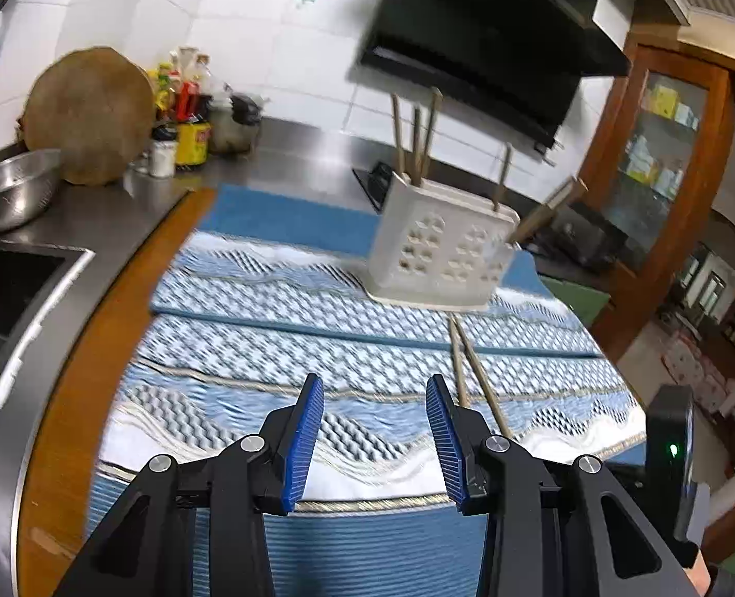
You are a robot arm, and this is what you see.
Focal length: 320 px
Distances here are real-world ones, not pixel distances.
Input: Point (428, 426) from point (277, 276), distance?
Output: 9.1 inches
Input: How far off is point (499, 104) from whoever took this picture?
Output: 39.1 inches
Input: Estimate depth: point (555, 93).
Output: 37.3 inches
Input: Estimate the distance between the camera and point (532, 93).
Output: 37.3 inches
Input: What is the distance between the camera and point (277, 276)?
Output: 14.0 inches
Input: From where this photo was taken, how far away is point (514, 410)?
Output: 11.6 inches
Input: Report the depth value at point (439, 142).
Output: 44.2 inches
